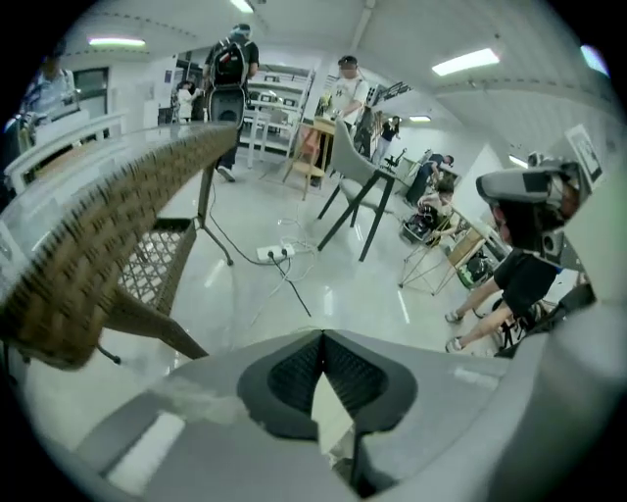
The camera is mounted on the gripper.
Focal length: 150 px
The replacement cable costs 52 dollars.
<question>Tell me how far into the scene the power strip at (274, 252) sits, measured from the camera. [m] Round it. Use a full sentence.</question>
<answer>The distance between the lens and the power strip at (274, 252) is 0.85 m.</answer>
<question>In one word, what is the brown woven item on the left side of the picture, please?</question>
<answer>Furniture</answer>
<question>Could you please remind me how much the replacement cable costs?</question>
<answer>The replacement cable costs 52 dollars.</answer>
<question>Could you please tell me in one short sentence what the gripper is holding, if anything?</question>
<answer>The gripper does not appear to be holding anything.</answer>
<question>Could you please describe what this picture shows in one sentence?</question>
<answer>A fisheye view from a gripper shows a bright indoor room with a pale shiny floor, chairs, tables, shelves and several people.</answer>
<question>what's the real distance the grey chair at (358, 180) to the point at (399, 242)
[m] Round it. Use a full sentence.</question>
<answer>The segment joining the grey chair at (358, 180) and the point at (399, 242) has a length of 1.11 m.</answer>
